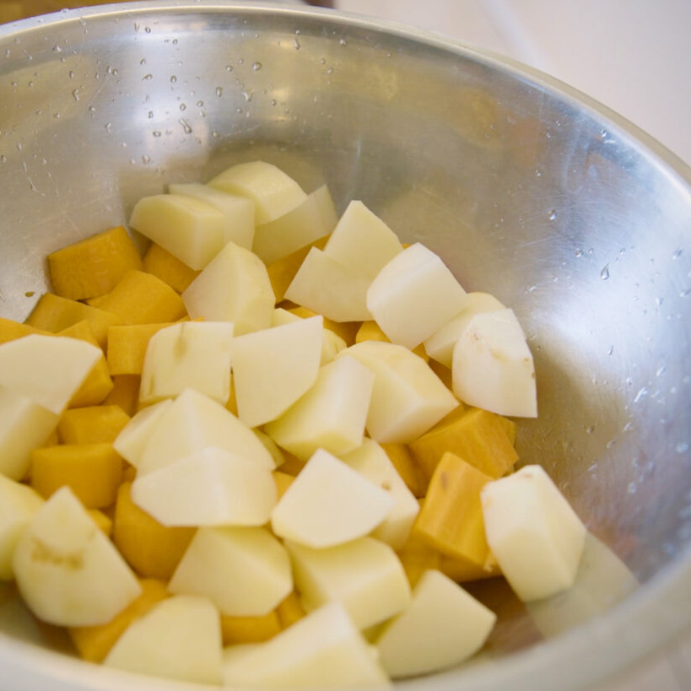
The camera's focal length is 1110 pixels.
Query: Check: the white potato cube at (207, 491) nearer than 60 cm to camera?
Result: Yep.
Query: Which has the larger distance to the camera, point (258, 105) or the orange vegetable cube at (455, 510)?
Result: Point (258, 105).
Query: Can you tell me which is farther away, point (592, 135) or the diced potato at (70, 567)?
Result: Point (592, 135).
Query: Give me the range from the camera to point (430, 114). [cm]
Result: 39.5 cm.
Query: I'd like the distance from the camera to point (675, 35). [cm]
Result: 39.5 cm.
